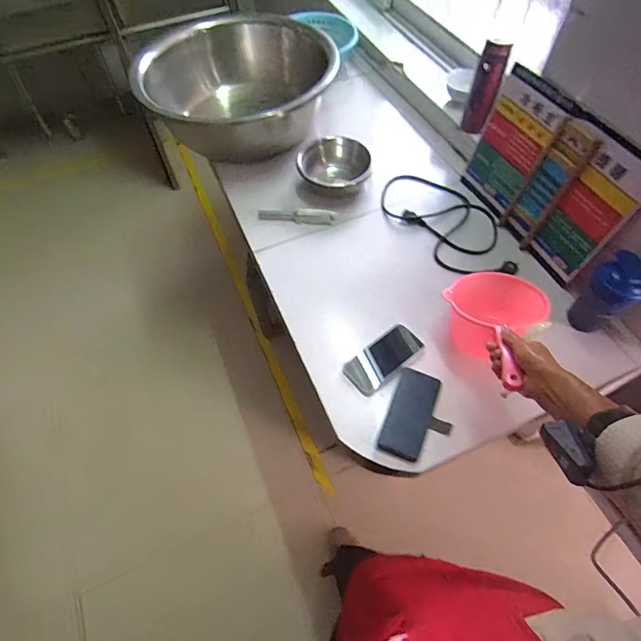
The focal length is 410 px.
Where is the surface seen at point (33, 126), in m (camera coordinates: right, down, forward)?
(-1.549, -1.045, 2.203)

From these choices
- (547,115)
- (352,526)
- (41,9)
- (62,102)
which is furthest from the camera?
(62,102)

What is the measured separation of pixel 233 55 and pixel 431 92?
0.609m

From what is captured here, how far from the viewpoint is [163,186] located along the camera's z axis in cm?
221.0

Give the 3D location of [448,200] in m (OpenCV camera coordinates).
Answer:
(0.321, -0.299, 1.019)

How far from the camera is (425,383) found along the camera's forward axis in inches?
30.83

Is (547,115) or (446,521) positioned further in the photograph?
(446,521)

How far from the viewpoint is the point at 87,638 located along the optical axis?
1.211 meters

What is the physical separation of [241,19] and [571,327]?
117.5 cm

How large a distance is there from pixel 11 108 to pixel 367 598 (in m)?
2.700

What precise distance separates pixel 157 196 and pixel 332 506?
1.773 meters

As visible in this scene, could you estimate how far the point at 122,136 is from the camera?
2.313m

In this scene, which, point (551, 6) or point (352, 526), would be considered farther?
point (352, 526)

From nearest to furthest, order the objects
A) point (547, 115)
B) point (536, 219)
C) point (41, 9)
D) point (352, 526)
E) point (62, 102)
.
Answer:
point (547, 115), point (536, 219), point (352, 526), point (41, 9), point (62, 102)

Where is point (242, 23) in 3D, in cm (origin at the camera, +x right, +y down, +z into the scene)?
(-21.7, -82.3, 112.9)

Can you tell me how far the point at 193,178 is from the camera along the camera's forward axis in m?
2.169

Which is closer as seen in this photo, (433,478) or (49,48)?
(433,478)

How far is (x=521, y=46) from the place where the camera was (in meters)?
1.159

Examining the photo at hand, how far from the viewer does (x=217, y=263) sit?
2211 millimetres

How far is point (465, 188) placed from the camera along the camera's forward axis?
1.092m

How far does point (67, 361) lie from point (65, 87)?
4.558ft

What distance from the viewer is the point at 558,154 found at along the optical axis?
83.2cm

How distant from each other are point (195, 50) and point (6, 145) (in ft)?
5.810
